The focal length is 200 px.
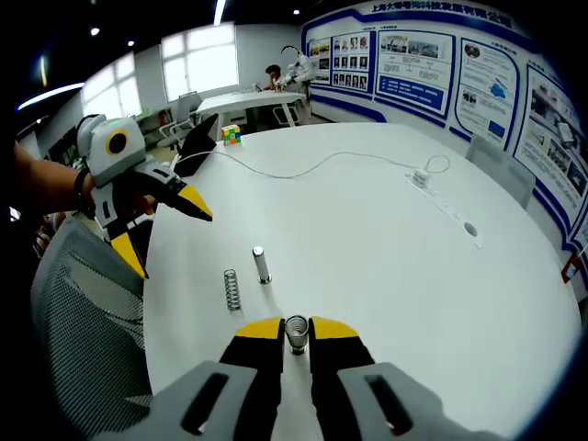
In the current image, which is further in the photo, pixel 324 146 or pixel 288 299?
pixel 324 146

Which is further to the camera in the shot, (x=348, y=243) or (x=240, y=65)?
(x=240, y=65)

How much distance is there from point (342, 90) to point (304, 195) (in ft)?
11.266

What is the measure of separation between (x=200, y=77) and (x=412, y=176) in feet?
14.694

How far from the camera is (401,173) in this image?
0.436m

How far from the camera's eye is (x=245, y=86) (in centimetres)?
334.0

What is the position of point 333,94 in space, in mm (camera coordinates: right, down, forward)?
(686, -2508, 2990)

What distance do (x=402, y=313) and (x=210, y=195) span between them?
394mm

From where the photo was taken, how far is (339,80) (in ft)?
8.719

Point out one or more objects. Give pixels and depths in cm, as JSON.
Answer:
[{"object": "loose spring", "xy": [231, 289], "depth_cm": 21.8}]

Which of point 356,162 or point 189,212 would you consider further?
point 356,162

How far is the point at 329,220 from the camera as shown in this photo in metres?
0.311

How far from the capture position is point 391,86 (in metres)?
1.818

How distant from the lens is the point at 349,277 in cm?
23.5

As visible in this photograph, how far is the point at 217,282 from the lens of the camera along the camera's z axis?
0.229 m

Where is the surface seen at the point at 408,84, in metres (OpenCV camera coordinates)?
(1.341, -1.720, 1.579)

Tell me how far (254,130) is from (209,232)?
2.790 m

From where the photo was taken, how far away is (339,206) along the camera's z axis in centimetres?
33.6
